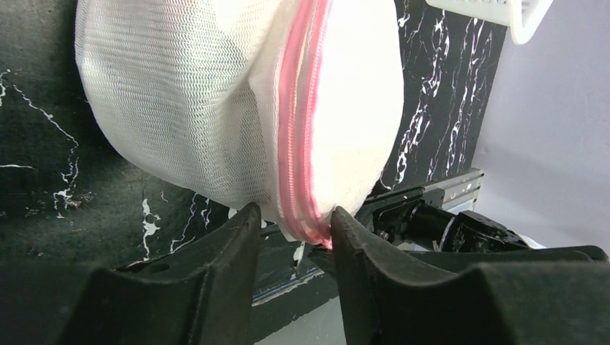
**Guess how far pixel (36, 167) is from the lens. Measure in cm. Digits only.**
15.6

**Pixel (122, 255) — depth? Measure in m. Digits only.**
0.198

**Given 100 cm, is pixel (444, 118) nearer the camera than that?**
Yes.

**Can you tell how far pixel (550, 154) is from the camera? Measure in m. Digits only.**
0.552

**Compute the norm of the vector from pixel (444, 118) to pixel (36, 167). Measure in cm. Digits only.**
47.2

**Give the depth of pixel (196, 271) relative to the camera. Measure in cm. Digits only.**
7.2

